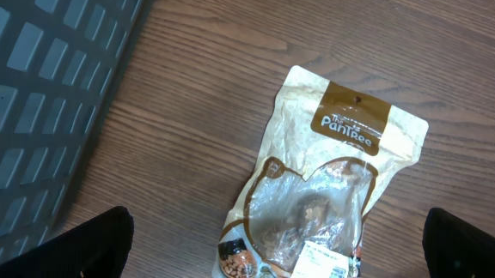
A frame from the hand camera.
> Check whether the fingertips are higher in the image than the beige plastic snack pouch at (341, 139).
no
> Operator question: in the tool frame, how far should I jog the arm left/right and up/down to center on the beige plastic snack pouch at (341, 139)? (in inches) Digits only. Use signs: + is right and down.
[2.5, 2.3]
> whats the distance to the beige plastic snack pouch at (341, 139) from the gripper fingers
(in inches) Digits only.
7.2
